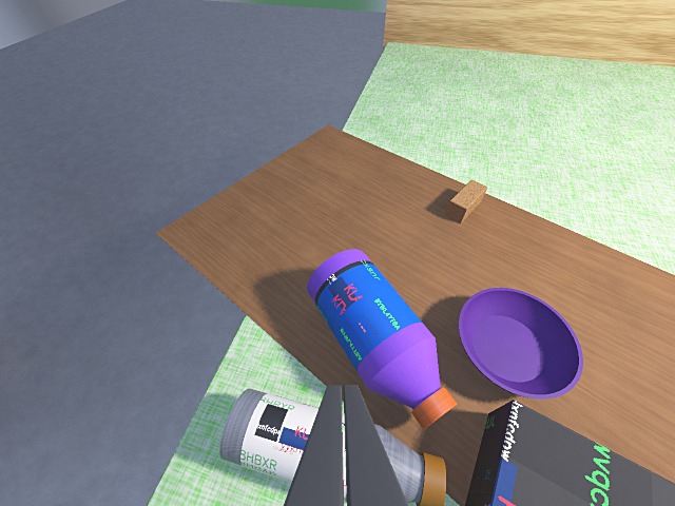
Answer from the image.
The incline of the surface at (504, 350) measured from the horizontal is 0°.
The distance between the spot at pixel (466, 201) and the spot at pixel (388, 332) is 216mm.
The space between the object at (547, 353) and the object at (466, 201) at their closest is 108mm.
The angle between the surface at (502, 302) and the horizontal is 53°.
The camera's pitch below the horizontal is 52°.
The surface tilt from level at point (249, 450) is 39°.
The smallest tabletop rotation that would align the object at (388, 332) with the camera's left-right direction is 59°.
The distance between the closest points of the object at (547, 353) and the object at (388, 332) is 24mm.
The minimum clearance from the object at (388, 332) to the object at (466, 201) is 140mm.
